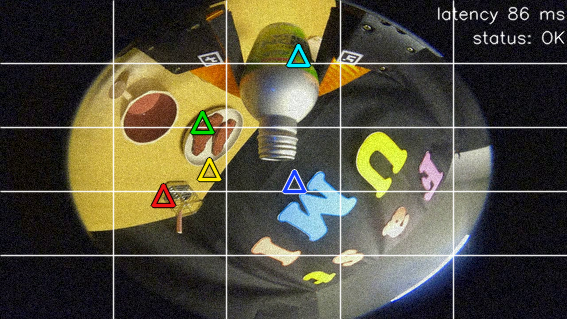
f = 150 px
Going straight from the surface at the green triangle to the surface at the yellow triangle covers 26 cm.
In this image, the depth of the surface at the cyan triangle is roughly 9 cm.
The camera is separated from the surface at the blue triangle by 62 cm.
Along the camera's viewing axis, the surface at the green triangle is 26 cm out.
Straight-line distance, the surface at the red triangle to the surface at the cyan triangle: 50 cm.
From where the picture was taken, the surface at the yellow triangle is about 47 cm away.
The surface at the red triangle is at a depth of 32 cm.
